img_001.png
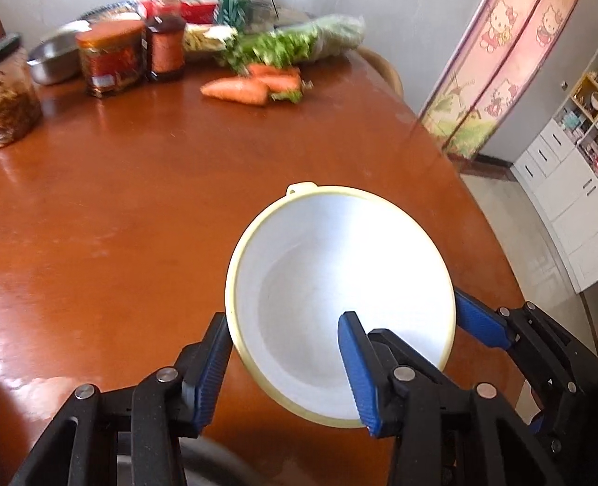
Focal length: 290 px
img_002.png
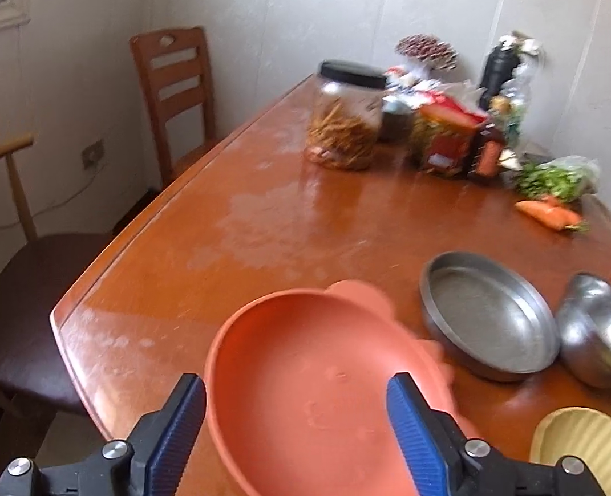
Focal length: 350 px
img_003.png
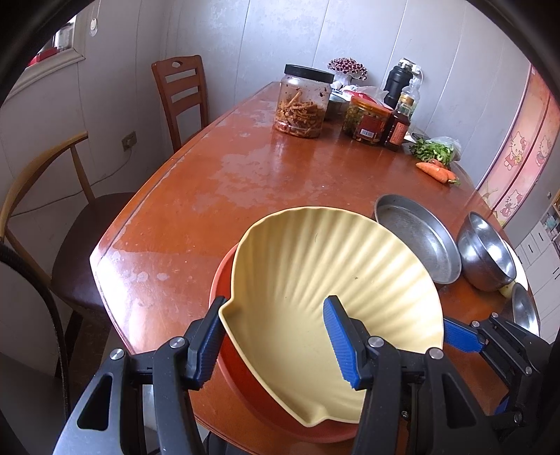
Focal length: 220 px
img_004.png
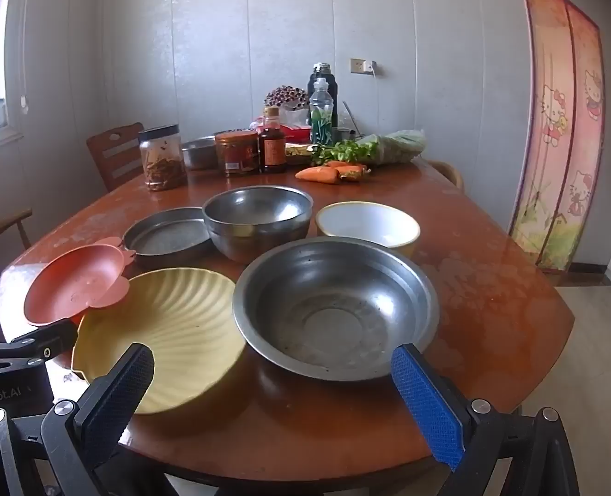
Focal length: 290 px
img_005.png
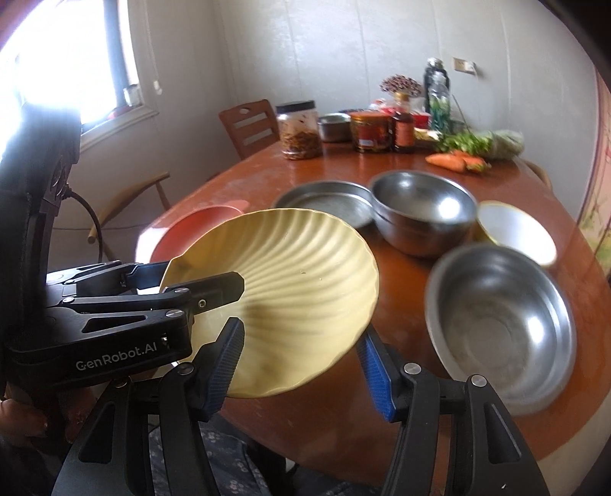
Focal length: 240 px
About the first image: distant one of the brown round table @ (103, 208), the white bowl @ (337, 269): brown round table
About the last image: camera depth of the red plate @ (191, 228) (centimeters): 31.7
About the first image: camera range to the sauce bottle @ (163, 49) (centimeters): 29.4
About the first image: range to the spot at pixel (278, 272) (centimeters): 14.8
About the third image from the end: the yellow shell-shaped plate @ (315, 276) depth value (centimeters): 15.5
